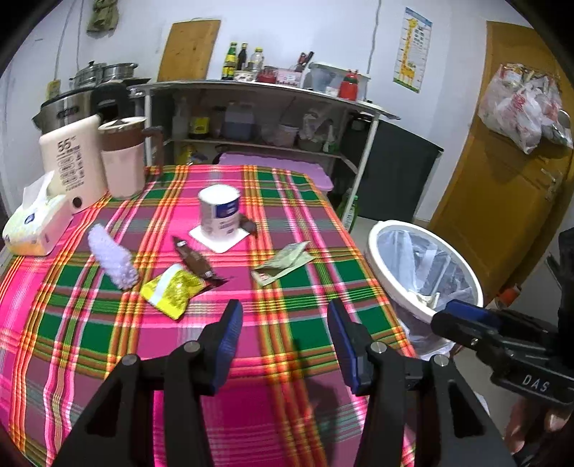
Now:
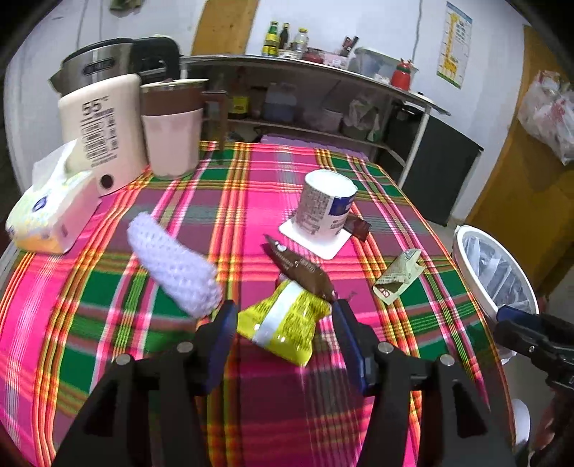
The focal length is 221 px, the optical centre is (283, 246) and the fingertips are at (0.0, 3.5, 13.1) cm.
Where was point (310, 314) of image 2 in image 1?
[181, 284]
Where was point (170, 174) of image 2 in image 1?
[123, 195]
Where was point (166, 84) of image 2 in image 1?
[117, 127]
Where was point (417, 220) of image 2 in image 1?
[326, 219]
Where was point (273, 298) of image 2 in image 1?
[163, 274]
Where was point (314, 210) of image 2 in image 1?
[206, 216]
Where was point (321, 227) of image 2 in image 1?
[214, 228]
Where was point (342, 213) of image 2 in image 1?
[226, 216]
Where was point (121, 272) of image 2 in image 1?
[83, 265]
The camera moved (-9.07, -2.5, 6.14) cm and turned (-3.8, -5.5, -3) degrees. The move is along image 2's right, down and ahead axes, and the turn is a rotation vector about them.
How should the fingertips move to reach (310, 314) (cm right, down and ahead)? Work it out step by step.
Match in image 1: (181, 284)
Lens distortion: too large to triangulate
Estimated depth ≈ 13.3 cm
Right of the camera = (x - centre x) * depth / focal length = (310 - 283) * 13.3 / 221 = 1.6 cm
Down from the camera = (y - centre y) * depth / focal length = (314 - 246) * 13.3 / 221 = 4.1 cm
Offset = (right, down, depth) - fingertips = (1.6, 4.1, 13.3) - (0.0, 3.5, 13.1) = (1.6, 0.6, 0.2) cm
Between the fingers? yes
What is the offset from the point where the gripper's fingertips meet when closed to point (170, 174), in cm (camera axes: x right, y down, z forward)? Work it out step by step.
Match in image 1: (123, 195)
Lens distortion: too large to triangulate
Estimated depth ≈ 26.2 cm
Right of the camera ≈ -15.4 cm
Down from the camera ≈ -9.9 cm
Offset = (right, down, depth) - fingertips = (-15.4, -9.9, 26.2) - (0.0, 3.5, 13.1) = (-15.4, -13.4, 13.1) cm
Between the fingers? no
